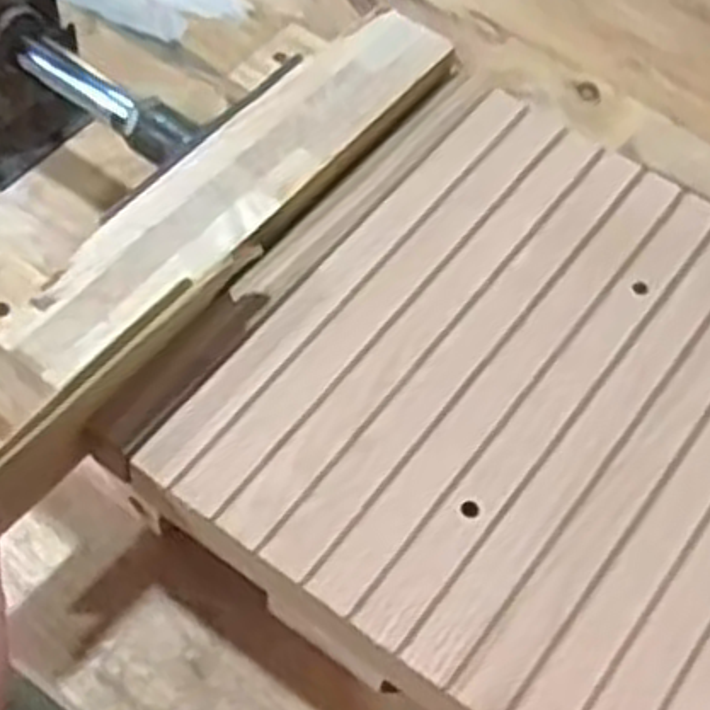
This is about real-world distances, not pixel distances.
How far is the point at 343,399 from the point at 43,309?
0.487 ft

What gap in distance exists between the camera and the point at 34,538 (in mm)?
579

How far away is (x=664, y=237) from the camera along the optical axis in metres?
0.633

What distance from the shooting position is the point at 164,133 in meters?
0.644

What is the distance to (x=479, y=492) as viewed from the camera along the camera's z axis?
1.768 feet

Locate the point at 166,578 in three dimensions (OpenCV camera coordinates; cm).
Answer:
(-9.3, 11.0, 57.4)

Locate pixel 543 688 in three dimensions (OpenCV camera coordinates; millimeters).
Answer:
(78, 138, 488)

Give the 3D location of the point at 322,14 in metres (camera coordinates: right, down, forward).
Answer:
(-0.022, -0.233, 0.815)

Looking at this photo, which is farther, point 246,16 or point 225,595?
point 246,16

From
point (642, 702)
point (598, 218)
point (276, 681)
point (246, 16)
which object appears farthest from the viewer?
point (246, 16)

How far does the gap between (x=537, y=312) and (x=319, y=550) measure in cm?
17.8

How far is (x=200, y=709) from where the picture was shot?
53.6 cm

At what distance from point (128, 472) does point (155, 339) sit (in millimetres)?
63

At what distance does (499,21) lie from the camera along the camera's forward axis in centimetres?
82.9

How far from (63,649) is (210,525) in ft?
0.335

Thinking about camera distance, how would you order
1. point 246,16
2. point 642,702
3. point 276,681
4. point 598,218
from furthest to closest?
point 246,16 → point 598,218 → point 276,681 → point 642,702

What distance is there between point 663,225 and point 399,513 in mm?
229

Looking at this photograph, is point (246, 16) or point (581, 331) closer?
point (581, 331)

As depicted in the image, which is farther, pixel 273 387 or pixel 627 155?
pixel 627 155

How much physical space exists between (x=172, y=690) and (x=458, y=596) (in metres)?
0.143

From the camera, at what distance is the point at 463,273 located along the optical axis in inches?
24.29

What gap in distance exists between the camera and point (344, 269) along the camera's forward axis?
1.992 feet

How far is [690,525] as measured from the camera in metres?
0.543
